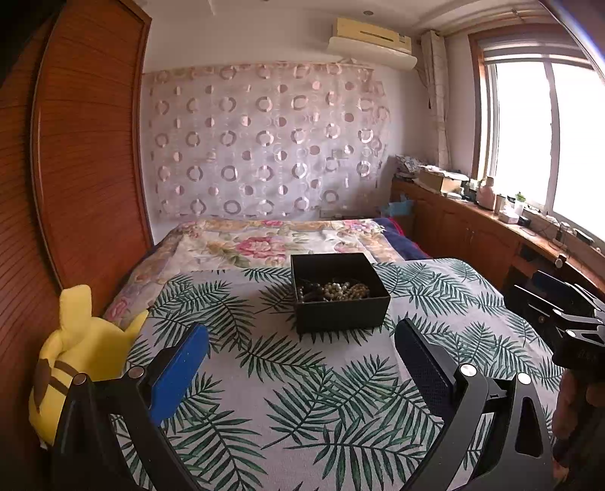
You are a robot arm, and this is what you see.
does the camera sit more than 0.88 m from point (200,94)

Yes.

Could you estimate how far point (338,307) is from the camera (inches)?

11.4 in.

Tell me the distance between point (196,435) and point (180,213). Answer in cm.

220.3 cm.

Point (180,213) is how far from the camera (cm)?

199.9 cm.

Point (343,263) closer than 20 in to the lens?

Yes.

